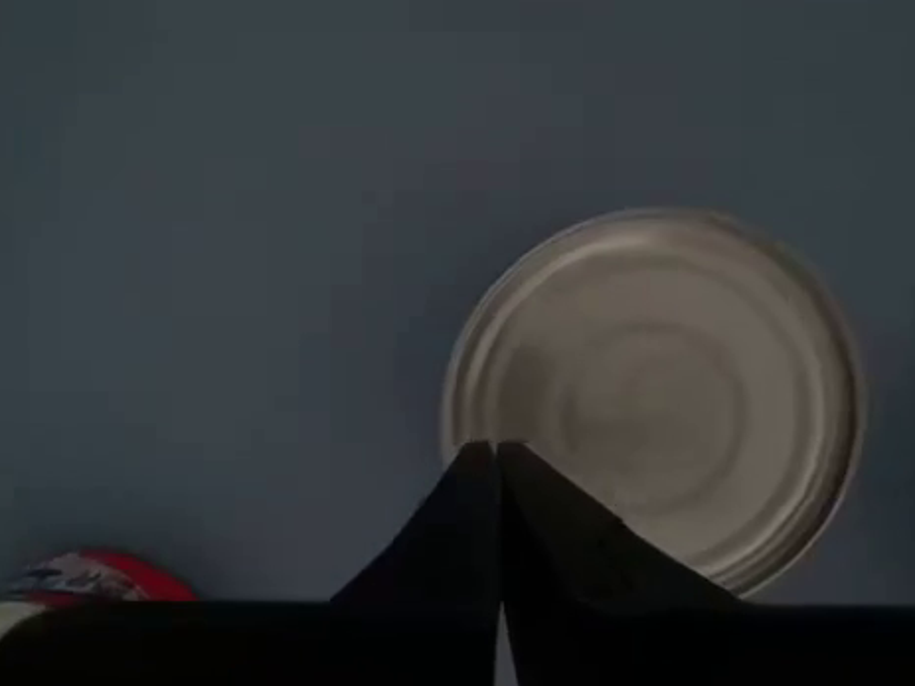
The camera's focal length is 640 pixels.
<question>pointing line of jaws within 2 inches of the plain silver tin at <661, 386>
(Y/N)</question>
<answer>Y</answer>
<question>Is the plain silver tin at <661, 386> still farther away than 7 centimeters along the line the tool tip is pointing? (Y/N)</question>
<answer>N</answer>
